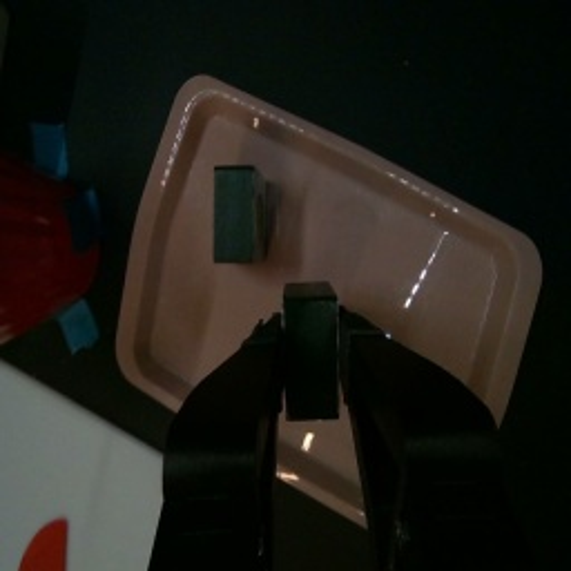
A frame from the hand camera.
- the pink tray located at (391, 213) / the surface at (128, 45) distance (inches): 6.9
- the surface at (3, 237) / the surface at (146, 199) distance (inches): 2.9
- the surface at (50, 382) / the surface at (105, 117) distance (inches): 5.5
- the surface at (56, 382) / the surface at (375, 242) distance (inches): 8.7
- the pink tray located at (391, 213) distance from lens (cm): 19.5
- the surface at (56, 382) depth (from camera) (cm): 23.5
